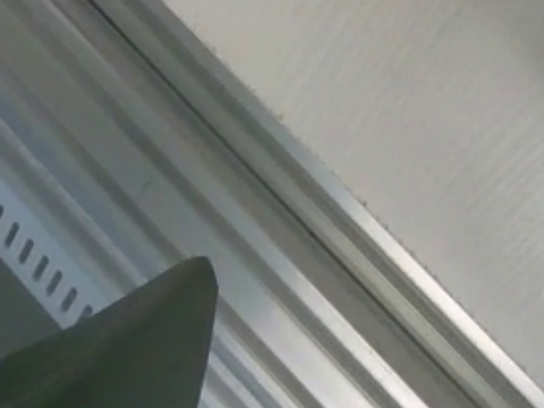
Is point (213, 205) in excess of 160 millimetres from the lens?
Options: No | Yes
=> Yes
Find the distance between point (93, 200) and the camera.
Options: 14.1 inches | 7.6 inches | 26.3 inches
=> 14.1 inches
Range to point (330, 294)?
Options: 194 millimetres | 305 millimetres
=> 305 millimetres
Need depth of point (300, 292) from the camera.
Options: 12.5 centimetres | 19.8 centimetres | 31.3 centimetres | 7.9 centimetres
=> 31.3 centimetres
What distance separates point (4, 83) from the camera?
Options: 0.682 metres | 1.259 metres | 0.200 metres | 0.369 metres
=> 0.369 metres
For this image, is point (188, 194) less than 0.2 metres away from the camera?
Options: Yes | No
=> No
